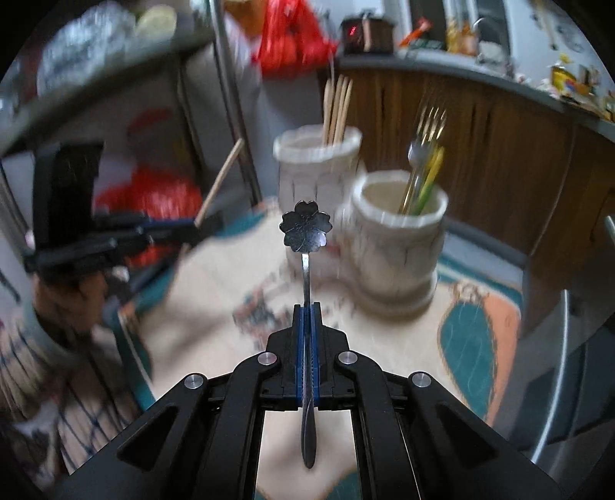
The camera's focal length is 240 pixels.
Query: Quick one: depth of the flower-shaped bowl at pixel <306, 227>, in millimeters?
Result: 125 millimeters
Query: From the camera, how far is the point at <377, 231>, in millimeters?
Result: 173 millimeters
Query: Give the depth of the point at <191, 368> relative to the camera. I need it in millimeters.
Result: 208 millimeters
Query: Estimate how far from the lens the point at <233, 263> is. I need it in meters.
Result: 0.317 meters
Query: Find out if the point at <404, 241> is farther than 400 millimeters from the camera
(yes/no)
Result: no
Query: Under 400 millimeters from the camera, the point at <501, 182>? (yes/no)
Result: no
